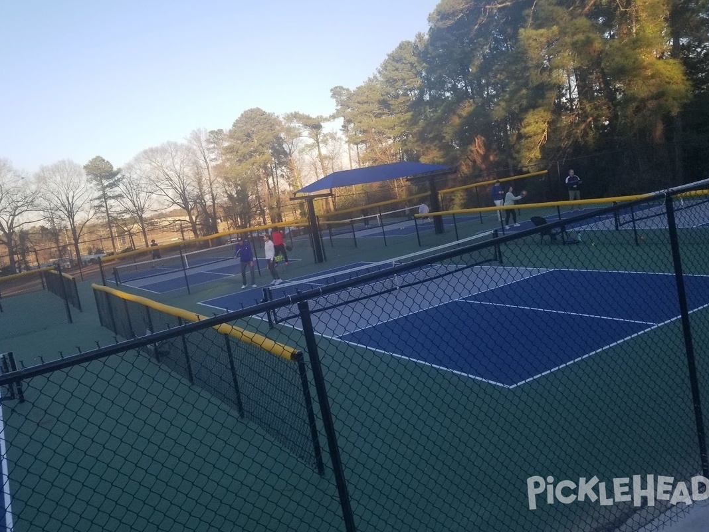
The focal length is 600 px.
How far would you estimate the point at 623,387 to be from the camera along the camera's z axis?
231 inches

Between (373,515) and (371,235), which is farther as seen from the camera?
(371,235)

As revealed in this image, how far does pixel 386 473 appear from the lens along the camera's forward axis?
517 cm

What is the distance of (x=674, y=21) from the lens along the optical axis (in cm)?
2370

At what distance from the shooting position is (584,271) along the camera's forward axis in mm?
12759

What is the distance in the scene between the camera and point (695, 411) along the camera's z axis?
387 centimetres

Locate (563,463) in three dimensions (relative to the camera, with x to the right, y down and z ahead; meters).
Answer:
(1.64, 1.55, 4.69)

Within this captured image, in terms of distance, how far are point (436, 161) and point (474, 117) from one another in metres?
5.17

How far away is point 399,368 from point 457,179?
29.5 meters

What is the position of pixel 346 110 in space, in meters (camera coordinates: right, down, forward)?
(-0.69, -13.53, 52.30)

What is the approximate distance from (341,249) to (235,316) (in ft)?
74.6

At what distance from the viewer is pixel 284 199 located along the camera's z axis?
164ft

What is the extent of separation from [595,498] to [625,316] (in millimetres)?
4972

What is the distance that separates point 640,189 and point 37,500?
24.8 metres

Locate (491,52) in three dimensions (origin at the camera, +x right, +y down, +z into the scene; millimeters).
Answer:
(8511, -13282, 37279)

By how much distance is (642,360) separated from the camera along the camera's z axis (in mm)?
6491

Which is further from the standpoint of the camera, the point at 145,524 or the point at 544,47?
the point at 544,47

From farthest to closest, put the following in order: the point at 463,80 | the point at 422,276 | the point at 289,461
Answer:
the point at 463,80
the point at 422,276
the point at 289,461

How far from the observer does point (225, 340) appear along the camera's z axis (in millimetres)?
6454

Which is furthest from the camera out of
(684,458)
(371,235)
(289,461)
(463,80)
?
(463,80)

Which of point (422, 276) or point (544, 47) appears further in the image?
point (544, 47)

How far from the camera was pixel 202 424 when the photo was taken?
23.1ft

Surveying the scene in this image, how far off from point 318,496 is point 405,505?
30.7 inches
